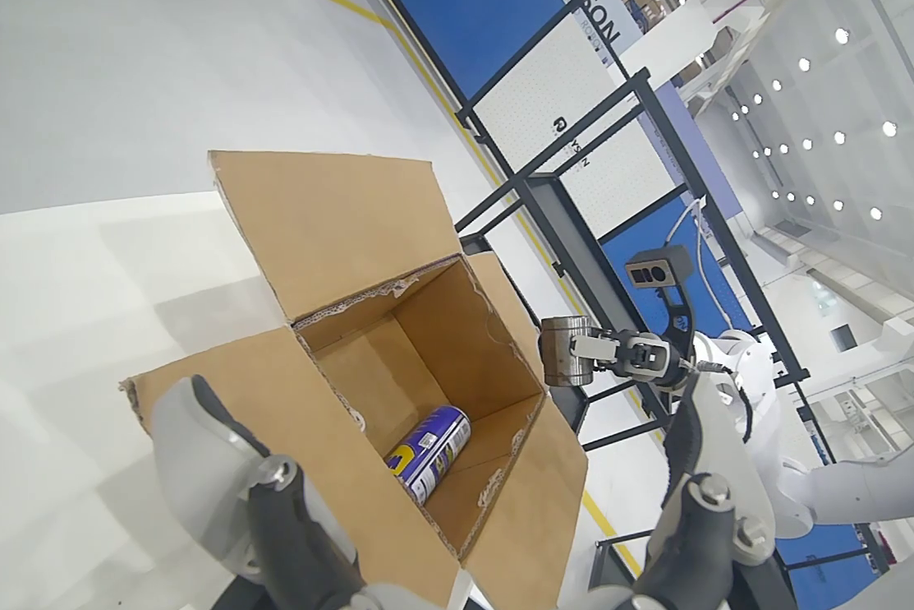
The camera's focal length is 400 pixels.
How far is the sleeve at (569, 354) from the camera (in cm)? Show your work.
Physical size: about 8.4 cm
Edge pixels: (569, 316), (569, 387)
Apparent size = 387 - 316 = 71 px
Depth = focal length * physical size / apparent size = 400 * 8.4 / 71 = 47.3 cm
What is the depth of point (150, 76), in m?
1.14
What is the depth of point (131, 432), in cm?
30.2
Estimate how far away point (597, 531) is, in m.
2.07
